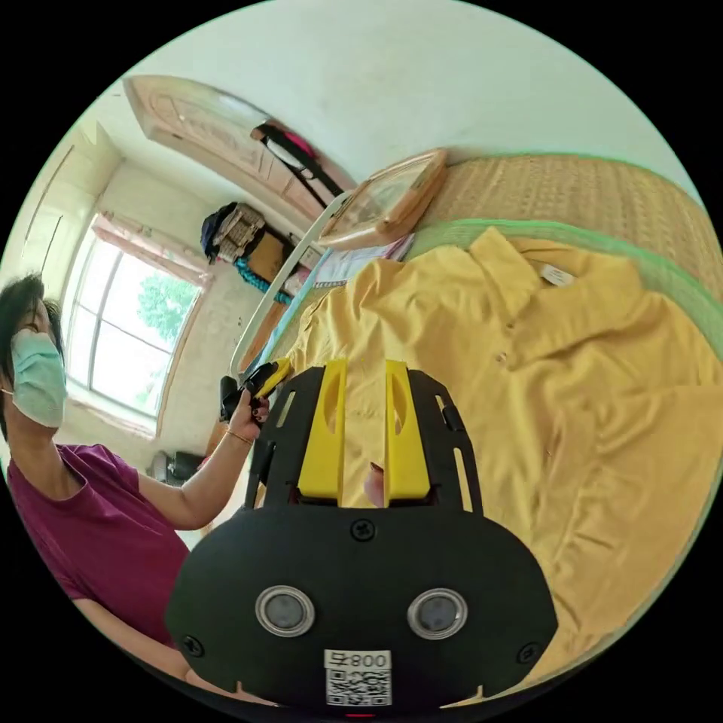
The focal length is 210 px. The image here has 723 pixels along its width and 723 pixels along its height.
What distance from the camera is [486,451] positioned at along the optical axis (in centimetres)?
20.6

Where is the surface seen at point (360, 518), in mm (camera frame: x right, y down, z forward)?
(-1, 40, 46)

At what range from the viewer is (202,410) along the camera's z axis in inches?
115.56

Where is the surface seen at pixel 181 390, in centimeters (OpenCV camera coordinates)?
(-294.8, 42.0, 261.0)

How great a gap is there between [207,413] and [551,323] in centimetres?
416.3

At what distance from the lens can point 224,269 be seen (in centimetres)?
238.7

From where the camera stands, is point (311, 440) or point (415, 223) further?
point (415, 223)

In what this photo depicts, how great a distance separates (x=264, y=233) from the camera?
190.5 cm

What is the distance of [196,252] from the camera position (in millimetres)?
2067

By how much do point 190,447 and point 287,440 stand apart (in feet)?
15.14

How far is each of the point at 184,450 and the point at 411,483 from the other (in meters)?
4.71

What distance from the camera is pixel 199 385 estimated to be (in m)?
2.77

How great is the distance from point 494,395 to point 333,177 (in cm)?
113.8

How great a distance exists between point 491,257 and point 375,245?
0.35 meters

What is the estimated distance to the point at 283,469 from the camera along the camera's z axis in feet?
0.21

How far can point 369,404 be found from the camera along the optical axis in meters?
0.35

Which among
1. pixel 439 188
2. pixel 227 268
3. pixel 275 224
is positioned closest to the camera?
pixel 439 188

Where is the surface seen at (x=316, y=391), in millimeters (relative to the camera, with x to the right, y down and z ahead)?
(-22, 12, 94)

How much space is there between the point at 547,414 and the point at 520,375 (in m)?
0.05

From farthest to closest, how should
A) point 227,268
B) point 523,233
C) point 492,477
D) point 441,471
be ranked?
point 227,268, point 523,233, point 492,477, point 441,471

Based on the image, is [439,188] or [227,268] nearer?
[439,188]

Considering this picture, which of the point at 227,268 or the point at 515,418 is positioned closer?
the point at 515,418

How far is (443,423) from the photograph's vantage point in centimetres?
8.0
